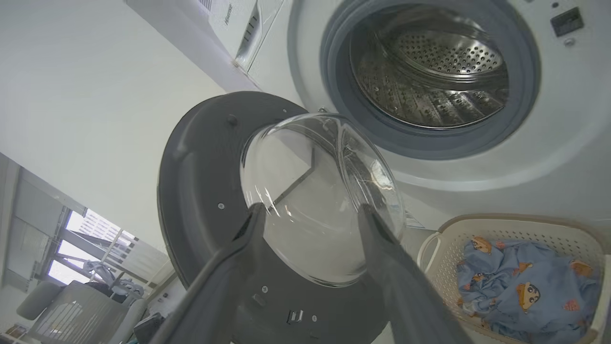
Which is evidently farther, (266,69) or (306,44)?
(266,69)

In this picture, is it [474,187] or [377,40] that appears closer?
[474,187]

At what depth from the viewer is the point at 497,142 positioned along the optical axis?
35.7cm

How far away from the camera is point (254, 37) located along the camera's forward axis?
1.454 feet

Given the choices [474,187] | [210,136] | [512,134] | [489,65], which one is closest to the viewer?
[210,136]

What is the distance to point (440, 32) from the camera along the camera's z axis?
54.9 centimetres

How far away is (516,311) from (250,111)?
1.834 feet

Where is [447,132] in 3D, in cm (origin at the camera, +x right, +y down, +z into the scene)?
(28.3, -8.1, 45.3)

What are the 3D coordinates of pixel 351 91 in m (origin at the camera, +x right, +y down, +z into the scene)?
(0.101, -0.169, 0.485)

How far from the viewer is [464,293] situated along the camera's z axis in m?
0.488

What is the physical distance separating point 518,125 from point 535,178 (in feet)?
0.344

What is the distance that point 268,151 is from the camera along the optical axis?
319 mm

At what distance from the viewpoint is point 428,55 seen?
59.3 centimetres

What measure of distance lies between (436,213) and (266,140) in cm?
51.1

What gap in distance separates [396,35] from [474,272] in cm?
58.9

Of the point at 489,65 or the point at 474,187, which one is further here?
the point at 489,65

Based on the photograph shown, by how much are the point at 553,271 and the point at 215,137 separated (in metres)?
0.567

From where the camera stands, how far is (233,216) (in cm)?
25.7

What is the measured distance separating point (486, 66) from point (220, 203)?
2.256 feet

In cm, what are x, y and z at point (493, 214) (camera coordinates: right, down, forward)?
(39.1, 8.4, 46.7)

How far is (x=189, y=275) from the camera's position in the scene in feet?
0.707

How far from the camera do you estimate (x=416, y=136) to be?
1.607 ft

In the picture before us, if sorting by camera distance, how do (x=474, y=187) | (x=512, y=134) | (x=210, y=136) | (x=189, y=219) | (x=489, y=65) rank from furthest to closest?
(x=489, y=65), (x=474, y=187), (x=512, y=134), (x=210, y=136), (x=189, y=219)
